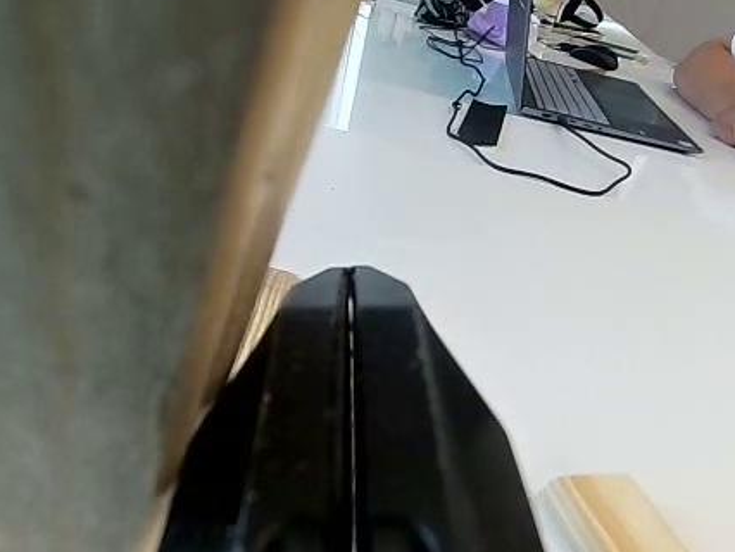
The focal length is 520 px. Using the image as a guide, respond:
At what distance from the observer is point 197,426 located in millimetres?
68

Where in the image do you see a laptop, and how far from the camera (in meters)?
(587, 94), 0.780 meters

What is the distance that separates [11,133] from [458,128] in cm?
58.1

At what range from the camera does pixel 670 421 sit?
11.40 inches

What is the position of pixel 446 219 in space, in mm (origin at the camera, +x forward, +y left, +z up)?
(420, -63, 45)

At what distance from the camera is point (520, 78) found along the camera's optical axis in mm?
675

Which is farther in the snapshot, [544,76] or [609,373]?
[544,76]

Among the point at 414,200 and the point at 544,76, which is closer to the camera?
the point at 414,200

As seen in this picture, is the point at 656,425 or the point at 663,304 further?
the point at 663,304

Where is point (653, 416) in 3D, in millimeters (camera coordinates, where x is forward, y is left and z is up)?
(291, -155, -76)

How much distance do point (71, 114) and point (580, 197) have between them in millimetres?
513

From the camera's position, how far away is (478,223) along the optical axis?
1.392 feet

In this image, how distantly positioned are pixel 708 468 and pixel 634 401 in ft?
0.147

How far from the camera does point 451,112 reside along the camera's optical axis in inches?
24.54

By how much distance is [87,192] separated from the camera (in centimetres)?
5.0

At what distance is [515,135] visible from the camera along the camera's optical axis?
60.3cm

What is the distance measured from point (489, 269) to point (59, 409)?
1.102ft

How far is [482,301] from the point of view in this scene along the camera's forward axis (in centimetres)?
34.4
